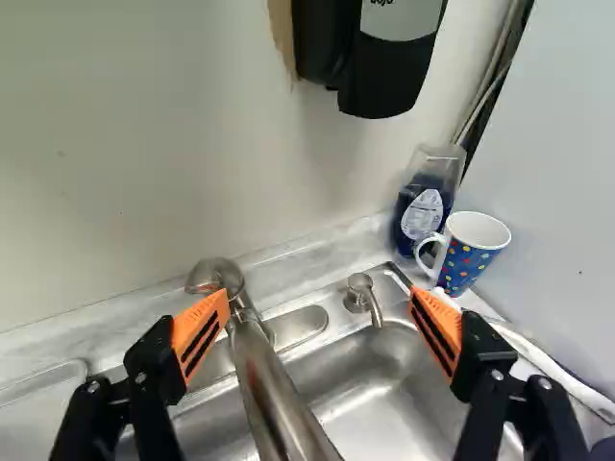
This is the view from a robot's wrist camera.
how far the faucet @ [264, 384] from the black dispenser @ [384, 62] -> roughly 26.9 centimeters
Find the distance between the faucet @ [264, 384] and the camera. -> roughly 15.4 centimeters
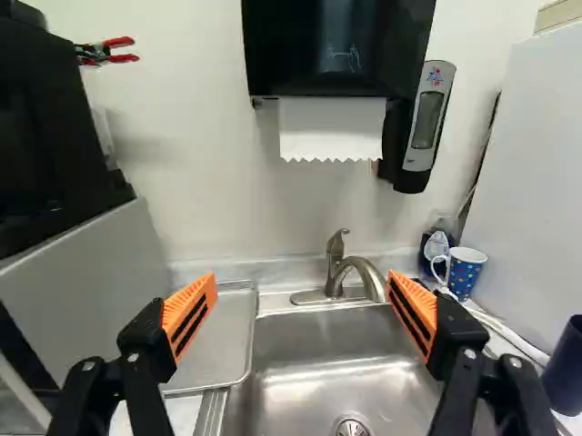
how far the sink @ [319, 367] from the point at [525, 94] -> roughly 88.1 centimeters
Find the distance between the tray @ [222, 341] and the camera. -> roughly 54.5 centimeters
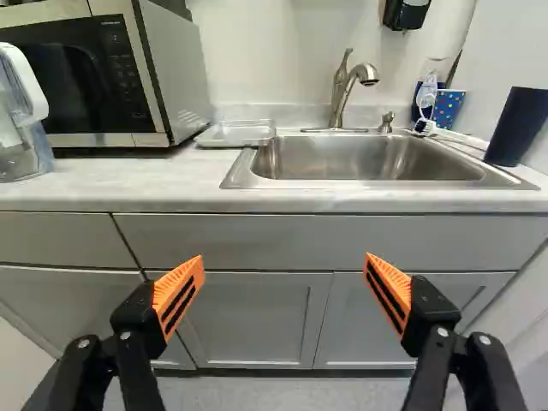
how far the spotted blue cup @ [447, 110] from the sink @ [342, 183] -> roughly 59.3 centimeters
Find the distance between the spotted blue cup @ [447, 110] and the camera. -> roughly 68.2 centimeters
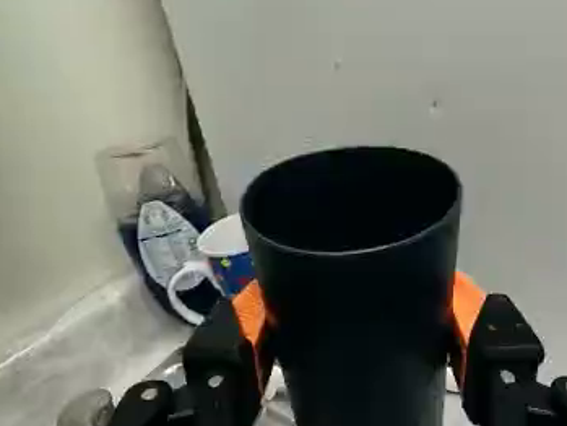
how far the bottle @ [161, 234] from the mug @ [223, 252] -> roughly 8.5 centimeters
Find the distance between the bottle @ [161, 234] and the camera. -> roughly 43.2 centimeters
